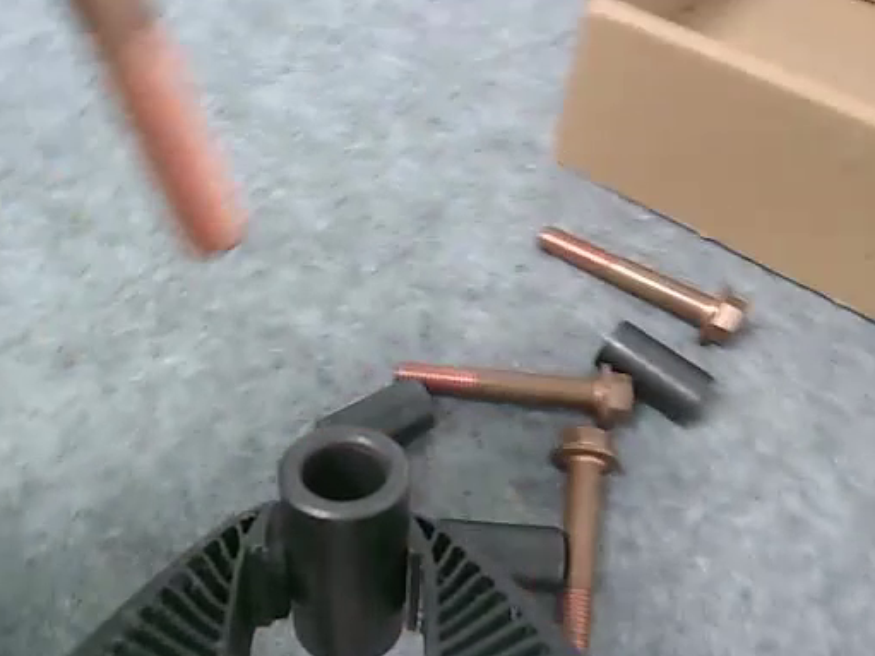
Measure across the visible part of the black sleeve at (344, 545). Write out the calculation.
Real span ≈ 2.2 cm
Edges: (266, 545), (406, 545)
Apparent span = 406 - 266 = 140 px
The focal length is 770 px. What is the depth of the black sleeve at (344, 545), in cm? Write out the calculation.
Depth = focal length × real span / apparent span = 770 × 2.2 / 140 = 12.1 cm
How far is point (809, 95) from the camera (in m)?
0.229
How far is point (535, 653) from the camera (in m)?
0.097
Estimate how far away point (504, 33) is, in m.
0.356
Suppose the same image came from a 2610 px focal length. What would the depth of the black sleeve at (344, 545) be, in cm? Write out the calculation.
Depth = focal length × real span / apparent span = 2610 × 2.2 / 140 = 41.0 cm
